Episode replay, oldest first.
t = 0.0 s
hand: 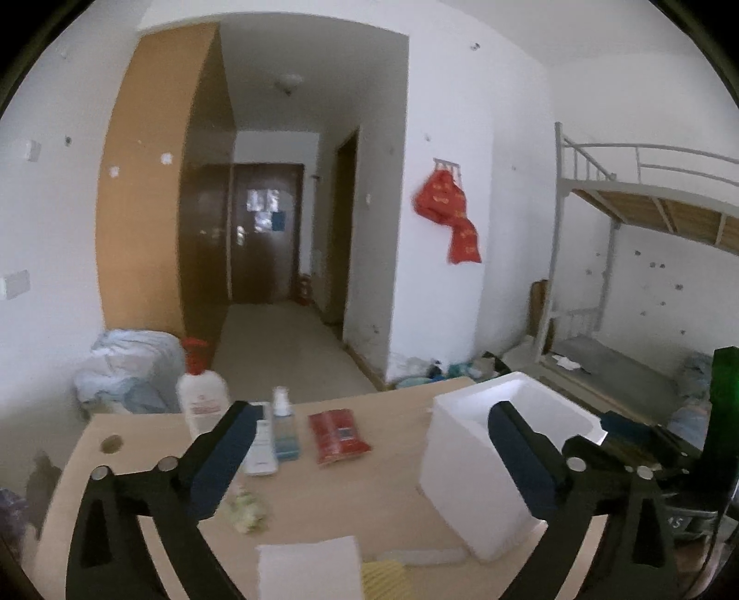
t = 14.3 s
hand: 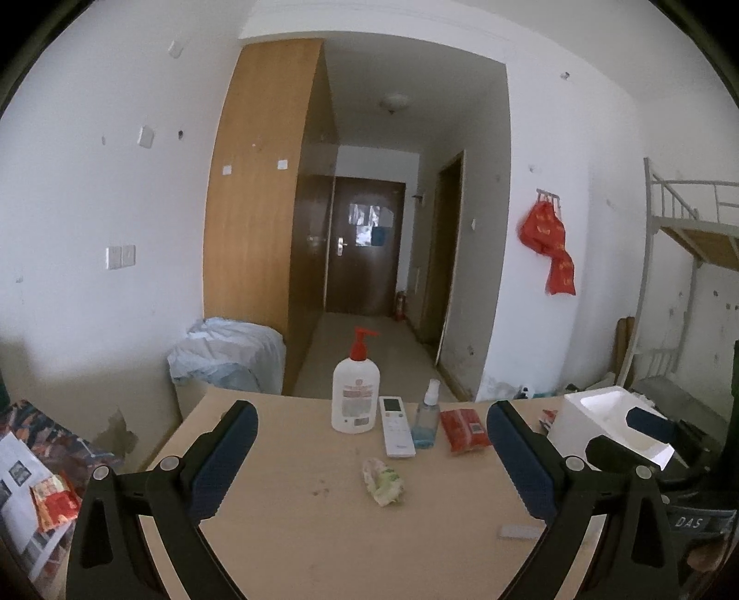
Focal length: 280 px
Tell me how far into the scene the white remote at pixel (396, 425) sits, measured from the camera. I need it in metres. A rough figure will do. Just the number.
0.49
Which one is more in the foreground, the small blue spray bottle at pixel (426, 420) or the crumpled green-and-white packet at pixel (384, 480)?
crumpled green-and-white packet
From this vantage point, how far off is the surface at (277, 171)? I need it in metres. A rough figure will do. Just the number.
1.41
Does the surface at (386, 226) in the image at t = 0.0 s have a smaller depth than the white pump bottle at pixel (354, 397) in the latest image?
No.
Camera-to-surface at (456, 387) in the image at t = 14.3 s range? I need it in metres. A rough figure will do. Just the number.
2.14
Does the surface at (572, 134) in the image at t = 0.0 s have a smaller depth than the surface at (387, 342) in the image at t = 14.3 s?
Yes.
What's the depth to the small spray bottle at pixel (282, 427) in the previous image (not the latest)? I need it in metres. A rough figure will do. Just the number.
0.38
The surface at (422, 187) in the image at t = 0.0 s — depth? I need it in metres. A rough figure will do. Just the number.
1.53
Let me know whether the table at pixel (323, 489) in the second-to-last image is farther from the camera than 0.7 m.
No.
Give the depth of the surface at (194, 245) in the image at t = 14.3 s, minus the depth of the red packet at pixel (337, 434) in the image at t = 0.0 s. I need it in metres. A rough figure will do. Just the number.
0.96
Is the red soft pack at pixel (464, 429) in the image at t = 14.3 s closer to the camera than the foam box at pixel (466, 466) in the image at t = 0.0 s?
No.
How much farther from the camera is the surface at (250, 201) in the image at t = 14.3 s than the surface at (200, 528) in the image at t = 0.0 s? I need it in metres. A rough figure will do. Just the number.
1.20
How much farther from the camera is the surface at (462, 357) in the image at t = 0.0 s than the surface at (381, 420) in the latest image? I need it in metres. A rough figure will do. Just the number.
1.56
